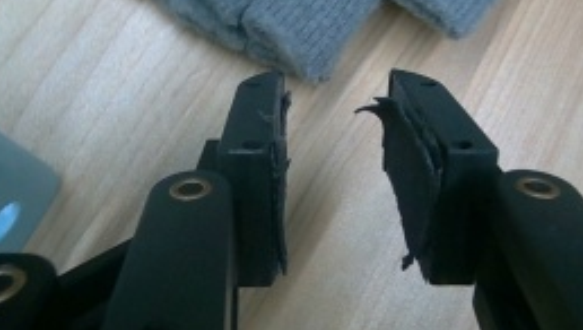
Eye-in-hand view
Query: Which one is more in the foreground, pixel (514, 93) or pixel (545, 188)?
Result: Pixel (545, 188).
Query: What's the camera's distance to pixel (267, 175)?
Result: About 8.0 centimeters from the camera.
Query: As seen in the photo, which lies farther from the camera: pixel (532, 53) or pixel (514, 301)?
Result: That would be pixel (532, 53).
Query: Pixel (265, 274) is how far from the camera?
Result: Depth: 8.5 centimeters.
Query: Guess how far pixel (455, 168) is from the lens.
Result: Looks like 7.7 centimeters.
